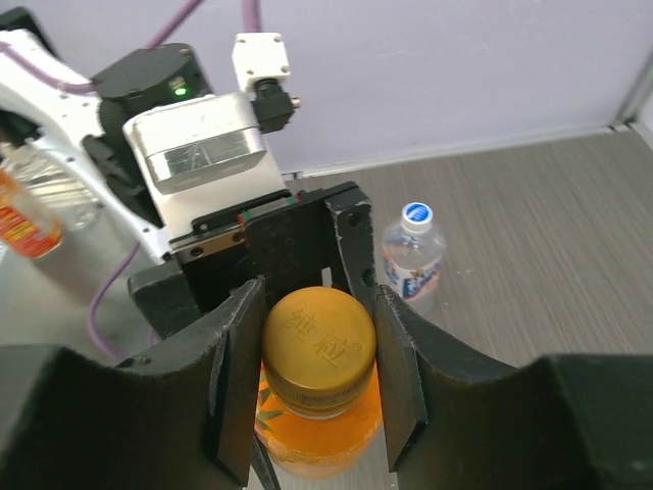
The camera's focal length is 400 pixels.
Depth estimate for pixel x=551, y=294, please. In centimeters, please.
54.9 cm
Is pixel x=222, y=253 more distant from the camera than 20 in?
no
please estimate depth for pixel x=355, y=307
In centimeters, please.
13.1 cm
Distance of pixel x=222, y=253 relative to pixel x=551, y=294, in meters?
0.511 m
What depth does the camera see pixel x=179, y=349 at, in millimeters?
82 mm
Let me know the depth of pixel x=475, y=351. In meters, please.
0.081 m
